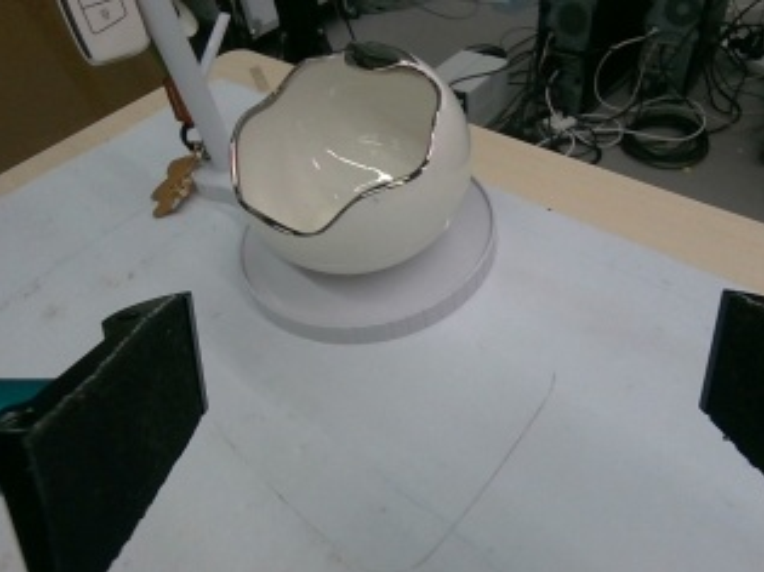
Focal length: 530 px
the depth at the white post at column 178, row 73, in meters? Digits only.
0.352
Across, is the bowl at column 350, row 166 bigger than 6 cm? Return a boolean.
true
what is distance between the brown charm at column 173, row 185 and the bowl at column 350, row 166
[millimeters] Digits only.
157
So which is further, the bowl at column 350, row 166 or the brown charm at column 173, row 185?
brown charm
